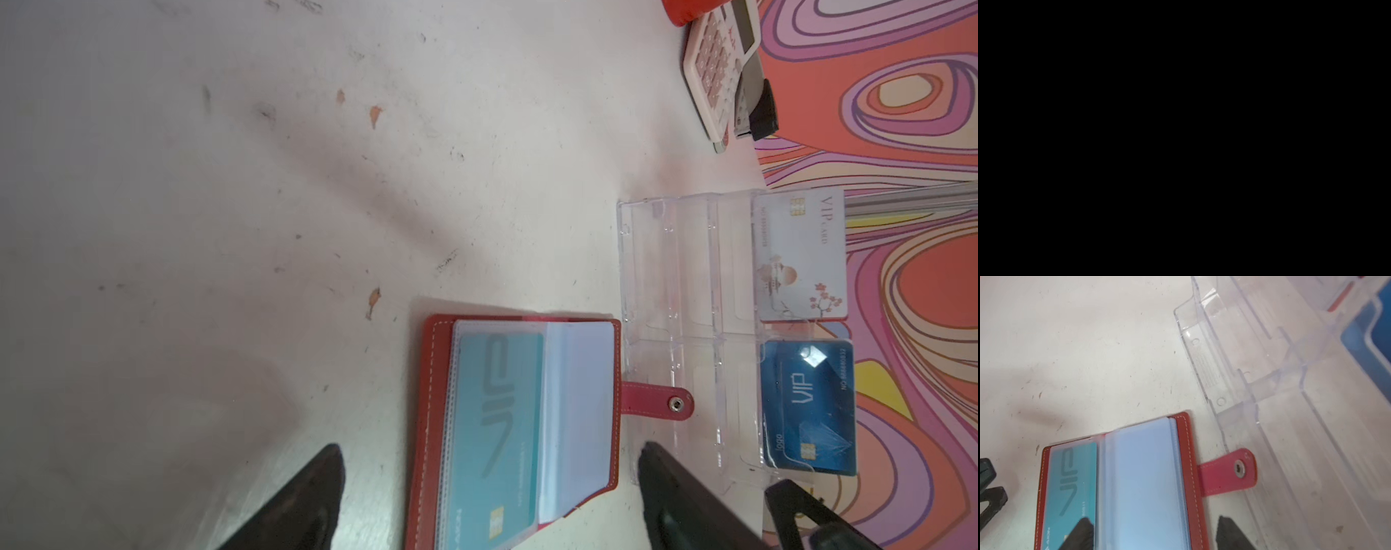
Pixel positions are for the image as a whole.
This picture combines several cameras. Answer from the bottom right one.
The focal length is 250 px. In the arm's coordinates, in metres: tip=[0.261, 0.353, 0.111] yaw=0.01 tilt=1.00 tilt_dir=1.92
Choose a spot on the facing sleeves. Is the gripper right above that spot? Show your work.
Facing sleeves: pixel (1145, 487)
Going straight down, the gripper lands at: (1212, 524)
Offset right in the image: about -0.050 m
Offset up in the image: about 0.024 m
Image right, in the arm's axes = (cos(yaw), sin(yaw)) = (cos(0.01), sin(0.01)) = (1.000, 0.010)
Image up, in the arm's axes = (-sin(yaw), cos(yaw)) = (-0.010, 1.000)
Move = offset right * image right + offset up * image up = -0.050 * (1.000, 0.010) + 0.024 * (-0.010, 1.000) = (-0.050, 0.024) m
New position = tip + move = (0.261, 0.353) + (-0.050, 0.024) = (0.211, 0.377) m
Length of the move = sqrt((-0.050)^2 + 0.024^2) = 0.055 m
Lined up (within 0.02 m)? 0.055 >= 0.02, so no
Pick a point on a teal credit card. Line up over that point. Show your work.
Teal credit card: pixel (1072, 494)
Going straight down, the gripper lands at: (1212, 524)
Offset right in the image: about -0.121 m
Offset up in the image: about 0.022 m
Image right, in the arm's axes = (cos(yaw), sin(yaw)) = (cos(0.01), sin(0.01)) = (1.000, 0.010)
Image up, in the arm's axes = (-sin(yaw), cos(yaw)) = (-0.010, 1.000)
Move = offset right * image right + offset up * image up = -0.121 * (1.000, 0.010) + 0.022 * (-0.010, 1.000) = (-0.121, 0.021) m
New position = tip + move = (0.261, 0.353) + (-0.121, 0.021) = (0.140, 0.374) m
Length of the move = sqrt((-0.121)^2 + 0.021^2) = 0.123 m
Lined up already (within 0.02 m)? 0.123 >= 0.02, so no
